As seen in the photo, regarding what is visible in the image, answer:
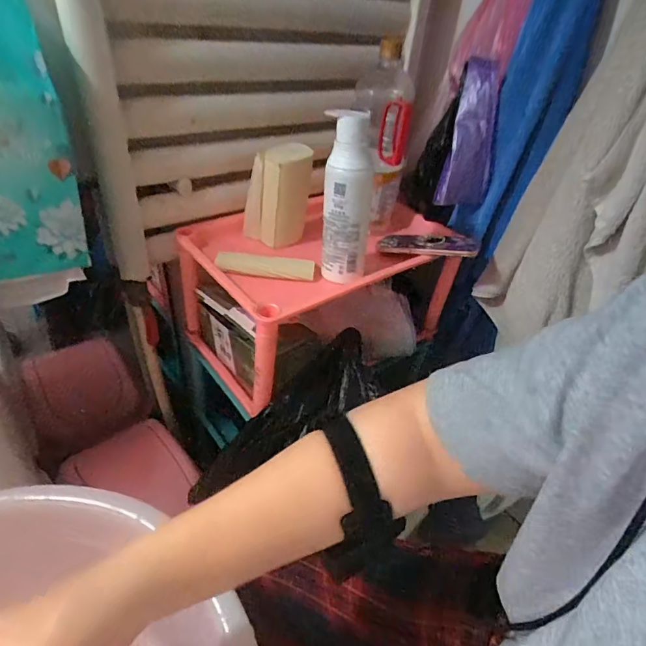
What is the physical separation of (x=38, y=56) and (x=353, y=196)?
38.6 cm

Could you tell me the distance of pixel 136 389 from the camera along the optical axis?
96.9cm

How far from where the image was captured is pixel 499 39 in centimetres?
71.5

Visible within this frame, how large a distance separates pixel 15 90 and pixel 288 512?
512 millimetres

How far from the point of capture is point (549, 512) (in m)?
0.255

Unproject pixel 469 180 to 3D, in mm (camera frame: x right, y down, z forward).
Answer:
(262, -255, 780)

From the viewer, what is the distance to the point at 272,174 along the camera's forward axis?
68.0 centimetres

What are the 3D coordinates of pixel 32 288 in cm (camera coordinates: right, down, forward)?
(-36.3, -4.3, 54.3)

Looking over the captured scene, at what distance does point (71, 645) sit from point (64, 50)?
0.594 m

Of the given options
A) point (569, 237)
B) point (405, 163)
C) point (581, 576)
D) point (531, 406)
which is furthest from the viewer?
point (405, 163)

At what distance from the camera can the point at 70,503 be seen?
0.442m

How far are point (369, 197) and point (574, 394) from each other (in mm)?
581

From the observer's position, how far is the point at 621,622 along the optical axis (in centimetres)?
20.1

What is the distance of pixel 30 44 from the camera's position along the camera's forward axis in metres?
0.470

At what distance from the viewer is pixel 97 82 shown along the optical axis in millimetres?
534

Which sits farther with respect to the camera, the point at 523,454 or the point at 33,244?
the point at 33,244

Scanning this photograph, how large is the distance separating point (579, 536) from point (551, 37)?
0.729 metres

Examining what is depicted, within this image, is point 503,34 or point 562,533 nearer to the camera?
point 562,533

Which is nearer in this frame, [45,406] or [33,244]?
[33,244]

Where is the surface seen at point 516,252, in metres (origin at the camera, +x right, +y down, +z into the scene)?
(0.320, -0.116, 0.719)

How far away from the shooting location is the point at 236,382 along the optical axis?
723 millimetres

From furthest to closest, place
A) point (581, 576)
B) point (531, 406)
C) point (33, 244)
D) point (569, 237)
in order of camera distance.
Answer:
point (569, 237) → point (33, 244) → point (581, 576) → point (531, 406)

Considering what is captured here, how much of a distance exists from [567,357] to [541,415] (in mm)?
35
